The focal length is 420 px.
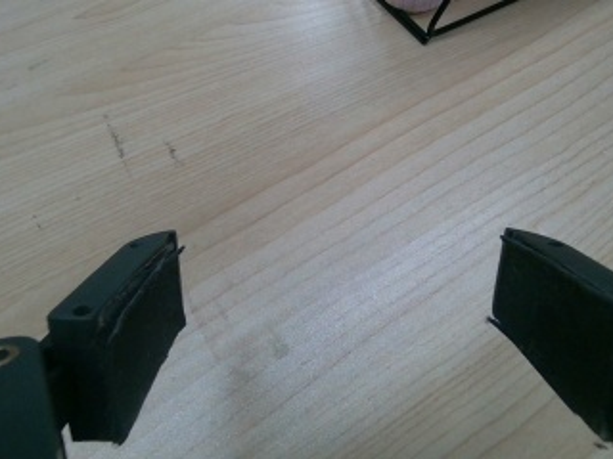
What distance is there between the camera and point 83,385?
2.59 inches

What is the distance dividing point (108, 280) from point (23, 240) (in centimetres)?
12.4

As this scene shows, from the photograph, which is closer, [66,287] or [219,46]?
[66,287]

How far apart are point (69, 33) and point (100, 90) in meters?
0.05

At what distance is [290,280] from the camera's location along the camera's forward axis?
0.16 metres

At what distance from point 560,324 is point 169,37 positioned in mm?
223

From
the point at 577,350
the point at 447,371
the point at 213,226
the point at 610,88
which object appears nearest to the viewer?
the point at 577,350

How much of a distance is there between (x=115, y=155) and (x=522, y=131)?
0.18 metres

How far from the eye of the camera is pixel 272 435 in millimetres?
135

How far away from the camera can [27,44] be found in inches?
8.68

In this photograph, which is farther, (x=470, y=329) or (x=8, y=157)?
(x=8, y=157)

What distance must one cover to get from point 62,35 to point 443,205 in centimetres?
22.0

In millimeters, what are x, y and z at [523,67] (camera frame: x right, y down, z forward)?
(107, -80, 208)

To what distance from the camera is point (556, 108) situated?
0.20 meters

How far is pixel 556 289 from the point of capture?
3.20 inches

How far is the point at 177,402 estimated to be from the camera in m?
0.14

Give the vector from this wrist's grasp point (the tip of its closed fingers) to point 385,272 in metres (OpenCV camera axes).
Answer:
(0.024, 0.009, 0.047)

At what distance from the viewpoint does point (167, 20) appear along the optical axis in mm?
227

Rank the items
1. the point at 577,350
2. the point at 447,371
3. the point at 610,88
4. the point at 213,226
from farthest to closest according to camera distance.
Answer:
the point at 610,88 > the point at 213,226 > the point at 447,371 > the point at 577,350

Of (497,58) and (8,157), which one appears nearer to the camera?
(8,157)

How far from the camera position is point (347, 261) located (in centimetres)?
16.3

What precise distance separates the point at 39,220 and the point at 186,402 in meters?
0.10

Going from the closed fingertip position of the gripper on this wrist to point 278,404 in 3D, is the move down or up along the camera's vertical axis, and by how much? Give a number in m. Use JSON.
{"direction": "down", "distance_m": 0.052}

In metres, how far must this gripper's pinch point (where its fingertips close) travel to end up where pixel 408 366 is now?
0.06

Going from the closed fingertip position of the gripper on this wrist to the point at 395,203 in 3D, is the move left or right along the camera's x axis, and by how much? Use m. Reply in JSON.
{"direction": "right", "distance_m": 0.031}

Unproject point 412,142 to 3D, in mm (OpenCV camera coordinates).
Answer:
(48, -39, 188)

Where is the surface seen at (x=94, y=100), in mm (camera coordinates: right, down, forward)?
(-105, -64, 202)
